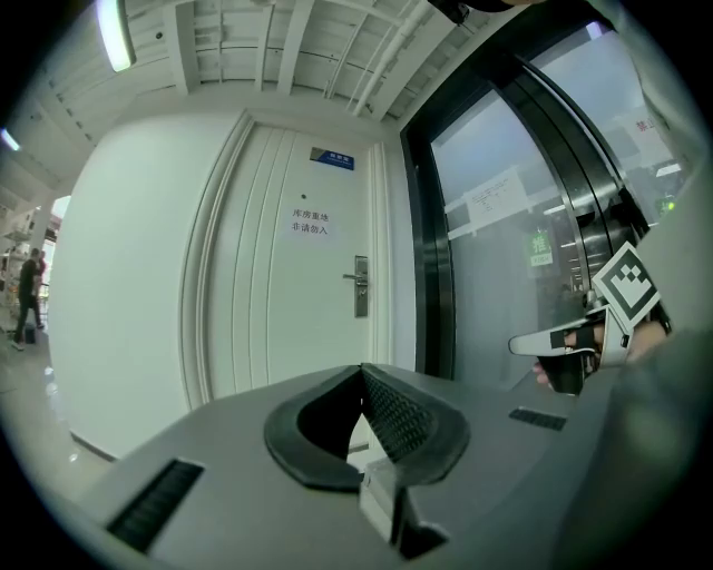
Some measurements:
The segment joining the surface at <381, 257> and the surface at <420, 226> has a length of 35.8cm.
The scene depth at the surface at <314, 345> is 77.6cm.
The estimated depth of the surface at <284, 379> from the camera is 70.0cm.
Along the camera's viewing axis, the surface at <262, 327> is 69.7cm out.
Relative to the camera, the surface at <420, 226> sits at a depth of 100.6cm.
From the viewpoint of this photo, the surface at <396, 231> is 98.9cm away.
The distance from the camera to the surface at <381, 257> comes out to 92.0cm.
